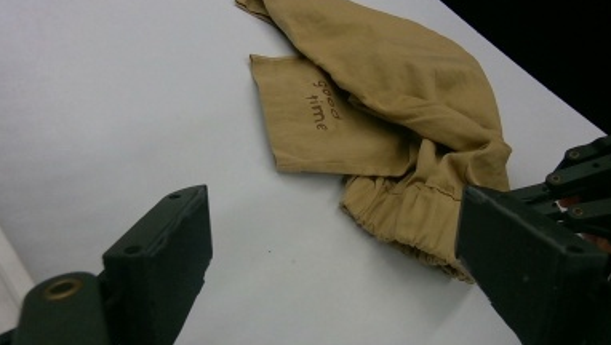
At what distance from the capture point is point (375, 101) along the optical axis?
282 mm

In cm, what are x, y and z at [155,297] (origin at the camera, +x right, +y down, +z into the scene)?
(-2.9, 2.4, 6.7)

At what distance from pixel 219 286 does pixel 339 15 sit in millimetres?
272

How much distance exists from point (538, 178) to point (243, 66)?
318 mm

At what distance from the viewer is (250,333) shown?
0.635ft

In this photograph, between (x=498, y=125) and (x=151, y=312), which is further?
(x=498, y=125)

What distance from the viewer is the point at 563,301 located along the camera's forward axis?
0.206 ft

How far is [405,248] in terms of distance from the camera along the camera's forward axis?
257 millimetres

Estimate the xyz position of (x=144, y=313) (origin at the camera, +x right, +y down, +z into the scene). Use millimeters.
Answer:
(-31, 27, 66)

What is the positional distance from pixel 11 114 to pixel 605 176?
0.373 meters

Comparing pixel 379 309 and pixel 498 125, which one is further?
pixel 498 125

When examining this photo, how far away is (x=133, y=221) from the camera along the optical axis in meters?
0.207

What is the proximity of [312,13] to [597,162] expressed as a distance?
257 millimetres

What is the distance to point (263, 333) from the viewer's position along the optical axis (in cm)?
19.5

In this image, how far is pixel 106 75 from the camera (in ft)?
0.855

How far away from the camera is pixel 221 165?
0.249m

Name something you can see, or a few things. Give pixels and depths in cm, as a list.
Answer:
- cloth [384, 91]: 27.9 cm

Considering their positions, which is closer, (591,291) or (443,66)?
(591,291)
